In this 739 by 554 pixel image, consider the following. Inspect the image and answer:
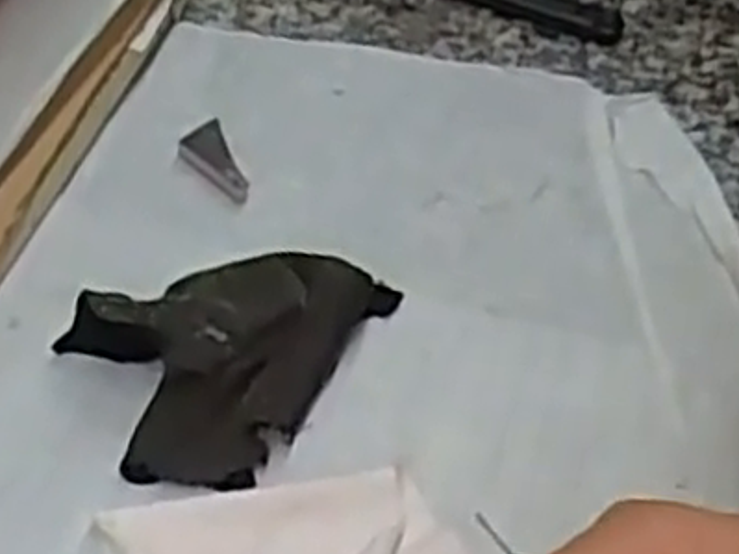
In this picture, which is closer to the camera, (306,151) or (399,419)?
(399,419)

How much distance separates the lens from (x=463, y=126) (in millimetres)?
465

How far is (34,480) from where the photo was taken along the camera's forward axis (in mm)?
356

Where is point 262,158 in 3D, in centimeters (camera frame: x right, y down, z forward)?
(-3.6, -3.9, 44.7)

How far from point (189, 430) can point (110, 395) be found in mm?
37

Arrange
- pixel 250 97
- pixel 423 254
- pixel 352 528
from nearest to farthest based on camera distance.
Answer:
pixel 352 528
pixel 423 254
pixel 250 97

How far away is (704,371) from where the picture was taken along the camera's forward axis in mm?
380

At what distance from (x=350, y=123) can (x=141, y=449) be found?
0.516 ft

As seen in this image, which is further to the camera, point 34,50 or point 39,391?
point 34,50

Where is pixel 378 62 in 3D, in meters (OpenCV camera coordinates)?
(0.003, -0.079, 0.491)

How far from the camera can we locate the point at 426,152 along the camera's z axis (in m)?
0.454

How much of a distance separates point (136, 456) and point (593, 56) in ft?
0.798

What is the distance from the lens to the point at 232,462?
35.4 centimetres

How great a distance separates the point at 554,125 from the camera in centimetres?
46.5

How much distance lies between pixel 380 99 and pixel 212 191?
0.076 meters

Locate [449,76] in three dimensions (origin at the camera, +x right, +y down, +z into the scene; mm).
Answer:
(29, -73, 486)

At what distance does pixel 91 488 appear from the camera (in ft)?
1.161

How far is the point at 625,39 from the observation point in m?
0.507

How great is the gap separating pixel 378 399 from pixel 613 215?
0.110m

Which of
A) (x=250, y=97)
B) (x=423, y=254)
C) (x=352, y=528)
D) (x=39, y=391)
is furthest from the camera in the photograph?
(x=250, y=97)

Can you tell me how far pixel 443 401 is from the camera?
0.376 metres

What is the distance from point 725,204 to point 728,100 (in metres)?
0.064

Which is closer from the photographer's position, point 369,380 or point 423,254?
point 369,380
